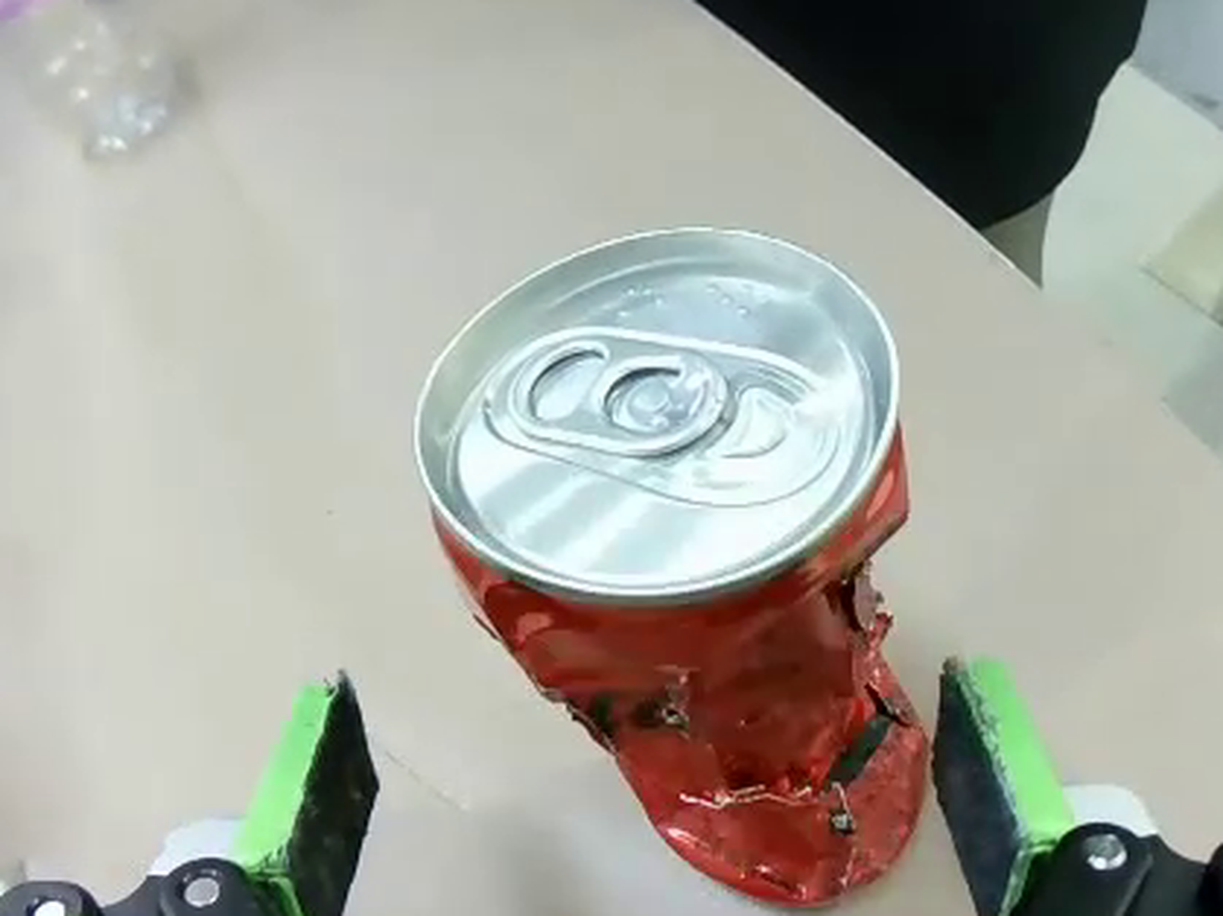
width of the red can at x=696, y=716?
Around 4.3 centimetres, I'd say.
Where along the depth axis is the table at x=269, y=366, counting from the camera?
About 30.4 centimetres.
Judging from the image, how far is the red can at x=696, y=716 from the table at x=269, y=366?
Just about 21.4 centimetres.
